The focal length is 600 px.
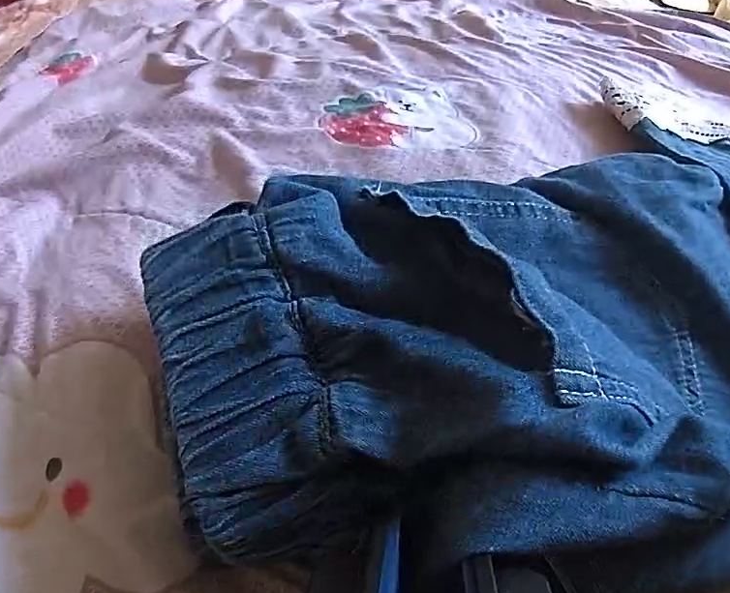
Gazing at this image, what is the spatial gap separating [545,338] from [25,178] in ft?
0.96

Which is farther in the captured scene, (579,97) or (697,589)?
(579,97)

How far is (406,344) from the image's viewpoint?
123mm

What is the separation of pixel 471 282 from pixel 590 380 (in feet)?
0.12

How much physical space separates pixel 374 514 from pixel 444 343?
38mm

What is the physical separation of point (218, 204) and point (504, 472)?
211mm

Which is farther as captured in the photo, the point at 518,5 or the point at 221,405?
the point at 518,5

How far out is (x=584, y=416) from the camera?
0.343ft

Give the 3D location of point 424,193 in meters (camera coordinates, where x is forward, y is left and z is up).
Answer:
(0.196, -0.019, 0.034)

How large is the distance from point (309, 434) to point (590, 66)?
1.518ft

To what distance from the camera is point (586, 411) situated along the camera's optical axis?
10.6 cm

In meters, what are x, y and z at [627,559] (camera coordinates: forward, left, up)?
(0.127, -0.065, -0.064)

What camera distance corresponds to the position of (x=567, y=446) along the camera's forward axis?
102mm

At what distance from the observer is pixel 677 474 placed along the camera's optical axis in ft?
0.37

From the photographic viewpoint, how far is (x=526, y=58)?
450 mm

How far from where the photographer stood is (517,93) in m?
0.39

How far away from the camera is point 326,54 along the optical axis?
17.08 inches

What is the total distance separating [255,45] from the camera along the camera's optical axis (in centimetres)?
46.8

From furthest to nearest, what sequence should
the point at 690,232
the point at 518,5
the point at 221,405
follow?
1. the point at 518,5
2. the point at 690,232
3. the point at 221,405

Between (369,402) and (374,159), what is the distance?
207 millimetres

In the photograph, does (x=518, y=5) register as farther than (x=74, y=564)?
Yes

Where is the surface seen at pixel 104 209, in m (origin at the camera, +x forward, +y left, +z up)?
(0.273, 0.128, 0.046)

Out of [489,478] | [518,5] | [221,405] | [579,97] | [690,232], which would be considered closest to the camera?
[489,478]
